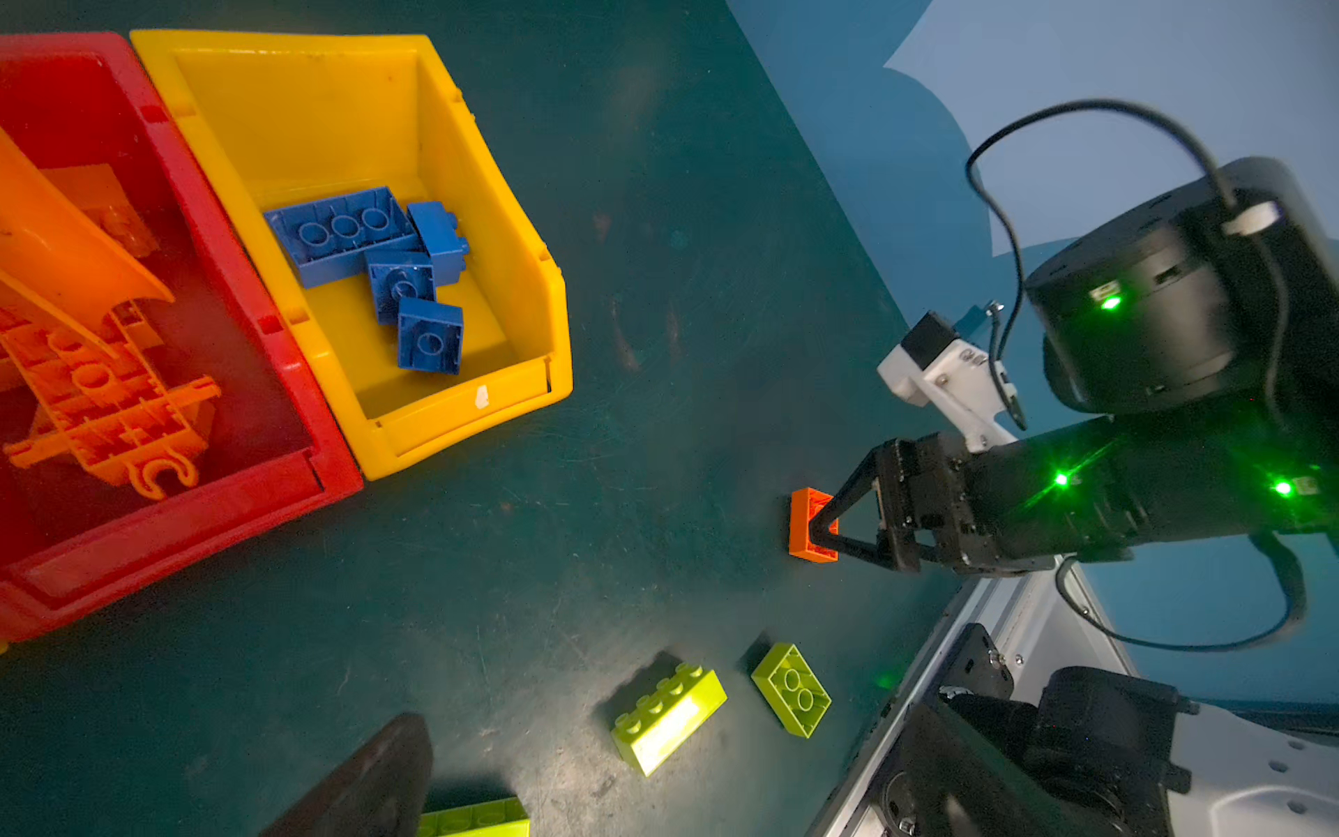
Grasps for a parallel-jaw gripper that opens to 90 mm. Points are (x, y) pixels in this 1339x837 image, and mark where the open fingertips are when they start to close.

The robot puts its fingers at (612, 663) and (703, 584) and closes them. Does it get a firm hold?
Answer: No

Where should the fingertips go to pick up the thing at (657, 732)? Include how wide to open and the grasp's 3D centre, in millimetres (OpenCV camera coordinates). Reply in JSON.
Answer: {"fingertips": [[607, 772], [705, 656]], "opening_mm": 86, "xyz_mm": [-1, 148, 285]}

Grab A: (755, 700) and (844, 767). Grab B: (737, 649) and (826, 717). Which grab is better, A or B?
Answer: B

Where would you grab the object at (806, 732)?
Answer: [[757, 626], [812, 741]]

